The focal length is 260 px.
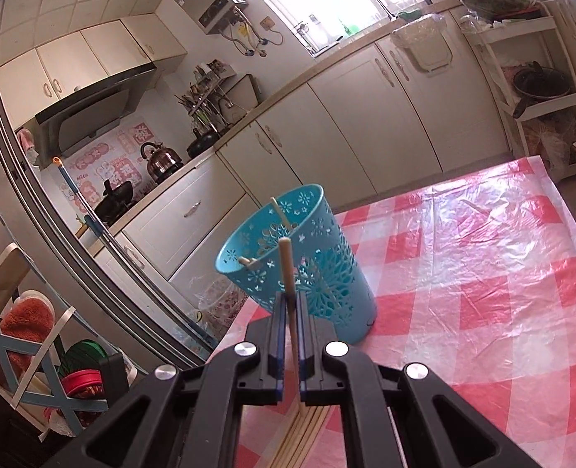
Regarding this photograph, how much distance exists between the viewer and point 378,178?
47.22 inches

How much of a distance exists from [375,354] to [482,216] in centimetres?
22.3

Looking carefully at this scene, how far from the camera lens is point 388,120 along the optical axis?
983mm

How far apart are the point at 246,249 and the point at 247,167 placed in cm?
129.7

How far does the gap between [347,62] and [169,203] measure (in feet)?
3.551

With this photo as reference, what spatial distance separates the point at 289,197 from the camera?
0.299 meters

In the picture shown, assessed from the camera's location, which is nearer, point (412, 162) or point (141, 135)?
point (412, 162)

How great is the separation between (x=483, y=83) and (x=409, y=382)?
115.1cm

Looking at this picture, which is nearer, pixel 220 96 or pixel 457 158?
pixel 457 158

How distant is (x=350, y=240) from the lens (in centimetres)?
42.9

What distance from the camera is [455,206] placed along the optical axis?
1.027ft

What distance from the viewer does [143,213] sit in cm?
109.7

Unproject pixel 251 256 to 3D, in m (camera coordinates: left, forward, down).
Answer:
(0.043, 0.297, 0.026)

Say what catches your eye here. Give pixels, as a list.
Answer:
- blue basket [298, 258]

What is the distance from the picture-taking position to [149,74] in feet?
4.250

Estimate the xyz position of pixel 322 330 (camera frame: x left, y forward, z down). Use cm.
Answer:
(-1.3, 9.1, 3.6)

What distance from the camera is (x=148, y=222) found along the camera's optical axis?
3.650 ft

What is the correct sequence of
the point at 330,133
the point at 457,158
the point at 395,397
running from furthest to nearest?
the point at 330,133, the point at 457,158, the point at 395,397
